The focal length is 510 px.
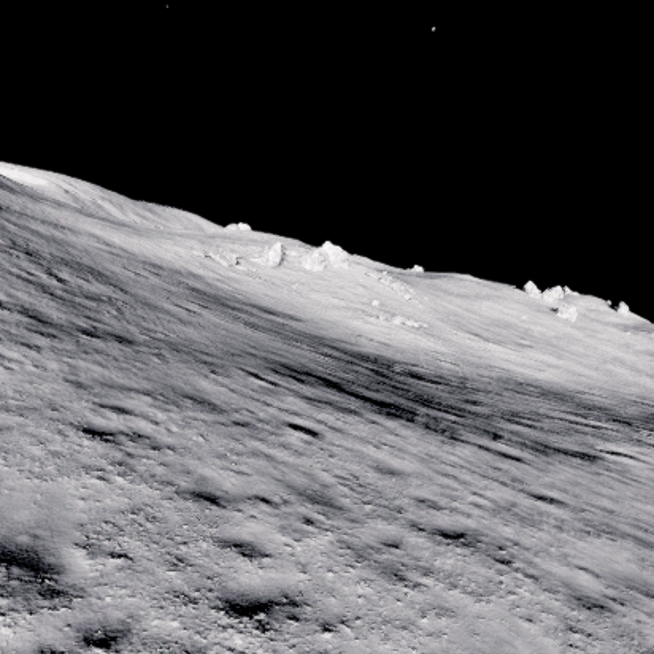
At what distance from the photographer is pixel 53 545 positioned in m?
5.62

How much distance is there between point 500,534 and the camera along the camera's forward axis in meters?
8.91

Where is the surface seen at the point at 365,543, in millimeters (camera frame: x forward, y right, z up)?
(7362, 591, -3092)

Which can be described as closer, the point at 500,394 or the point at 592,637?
the point at 592,637

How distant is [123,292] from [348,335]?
16146 millimetres

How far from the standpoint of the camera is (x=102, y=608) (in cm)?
499

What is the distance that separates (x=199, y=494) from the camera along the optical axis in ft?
24.3

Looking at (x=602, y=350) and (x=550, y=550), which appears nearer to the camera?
(x=550, y=550)

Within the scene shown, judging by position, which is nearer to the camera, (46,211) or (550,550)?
(550,550)

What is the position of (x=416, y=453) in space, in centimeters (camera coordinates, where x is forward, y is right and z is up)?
(1197, 217, -298)

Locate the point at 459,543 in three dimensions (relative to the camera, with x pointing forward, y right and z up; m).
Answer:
(8.13, 2.16, -3.48)

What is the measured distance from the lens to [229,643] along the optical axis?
4.95m

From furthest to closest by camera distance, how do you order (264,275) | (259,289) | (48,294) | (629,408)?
(264,275)
(259,289)
(629,408)
(48,294)

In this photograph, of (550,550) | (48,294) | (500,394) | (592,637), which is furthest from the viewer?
(500,394)

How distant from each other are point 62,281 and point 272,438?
11966 mm

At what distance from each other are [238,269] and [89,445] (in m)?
36.6

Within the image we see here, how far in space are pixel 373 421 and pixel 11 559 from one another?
9307 mm

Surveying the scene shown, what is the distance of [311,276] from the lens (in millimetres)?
48266

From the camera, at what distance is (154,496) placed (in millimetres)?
7044

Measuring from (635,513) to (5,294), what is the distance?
56.6 ft

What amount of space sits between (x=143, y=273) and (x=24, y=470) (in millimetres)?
23747

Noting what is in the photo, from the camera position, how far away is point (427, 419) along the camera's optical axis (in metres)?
15.8

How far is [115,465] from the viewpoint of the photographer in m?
7.50
